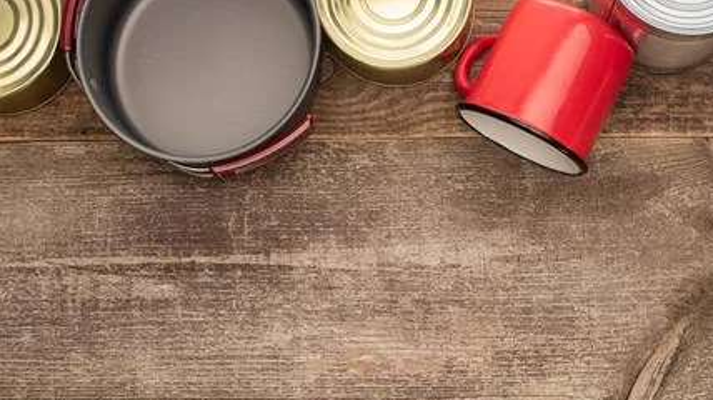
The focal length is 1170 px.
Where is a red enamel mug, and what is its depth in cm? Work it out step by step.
Location: (545, 82)
Opposite edges: (492, 140), (602, 20)
Span in pixels = √((602 - 492)² + (140 - 20)²) = 163 px
Physical span ≈ 8.8 cm
Depth = focal length · physical span / span in pixels = 1170 · 8.8 / 163 = 63.2 cm
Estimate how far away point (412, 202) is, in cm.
70.0
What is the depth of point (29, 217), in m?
0.705
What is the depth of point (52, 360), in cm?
70.7
